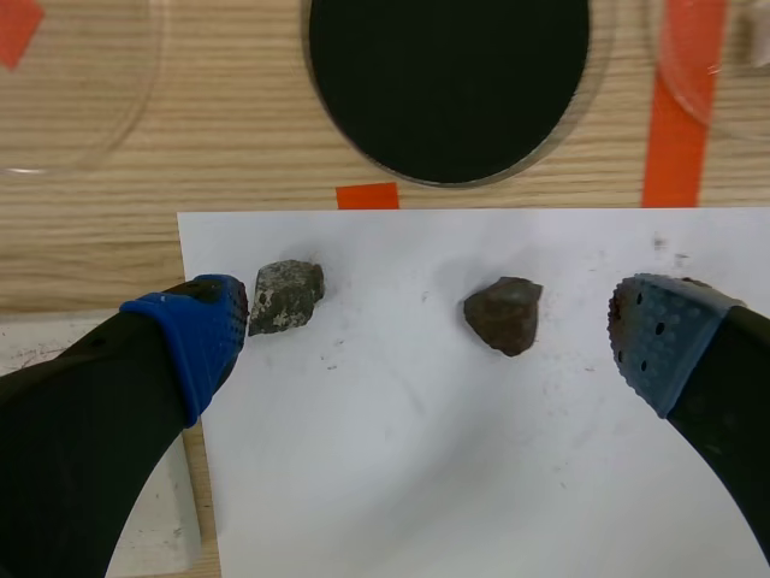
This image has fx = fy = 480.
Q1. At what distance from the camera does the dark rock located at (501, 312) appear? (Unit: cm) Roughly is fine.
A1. I'd say 15 cm.

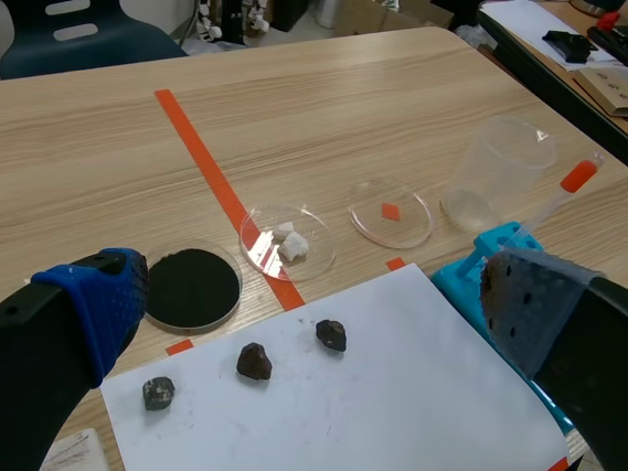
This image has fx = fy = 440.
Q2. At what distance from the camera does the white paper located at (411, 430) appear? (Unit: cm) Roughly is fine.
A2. I'd say 32 cm.

